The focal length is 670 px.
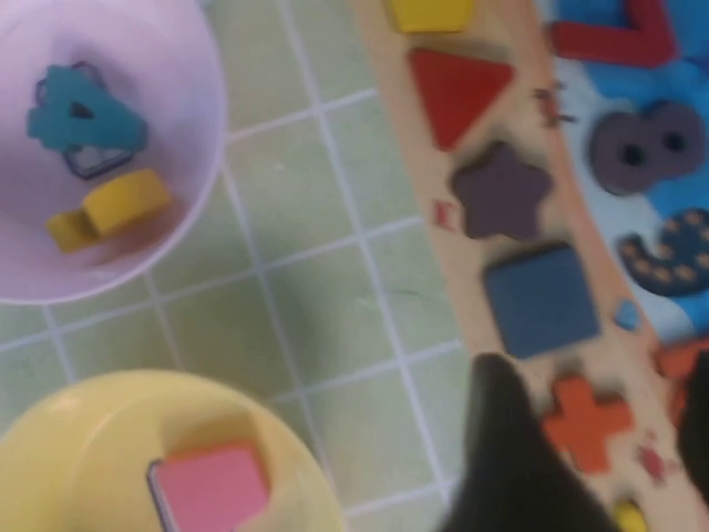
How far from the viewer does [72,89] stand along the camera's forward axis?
23.6 cm

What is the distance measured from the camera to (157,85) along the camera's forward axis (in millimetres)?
246

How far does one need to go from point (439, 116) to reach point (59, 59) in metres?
0.140

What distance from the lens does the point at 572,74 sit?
24.2 centimetres

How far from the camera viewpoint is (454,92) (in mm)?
239

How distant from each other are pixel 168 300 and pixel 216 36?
0.100 meters

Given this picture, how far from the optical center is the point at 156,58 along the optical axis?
0.805ft

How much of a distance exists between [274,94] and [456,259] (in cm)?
9.1

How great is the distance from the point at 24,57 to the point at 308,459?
178mm

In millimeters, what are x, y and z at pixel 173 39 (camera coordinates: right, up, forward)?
(-61, 84, 240)

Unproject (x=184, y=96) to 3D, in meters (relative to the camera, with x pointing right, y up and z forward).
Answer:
(-0.059, 0.064, 0.245)

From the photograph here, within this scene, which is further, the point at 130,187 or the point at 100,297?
the point at 100,297

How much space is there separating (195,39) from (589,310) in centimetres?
16.3

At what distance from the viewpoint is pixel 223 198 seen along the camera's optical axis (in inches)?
9.85

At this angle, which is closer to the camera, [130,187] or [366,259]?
[130,187]

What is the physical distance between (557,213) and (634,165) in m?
0.030

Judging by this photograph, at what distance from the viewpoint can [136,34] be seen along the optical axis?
0.245 m

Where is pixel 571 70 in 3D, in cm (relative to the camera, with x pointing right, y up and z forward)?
(8.1, 7.3, 24.2)

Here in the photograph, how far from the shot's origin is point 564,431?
240 millimetres

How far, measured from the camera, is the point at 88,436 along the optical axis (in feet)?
0.813
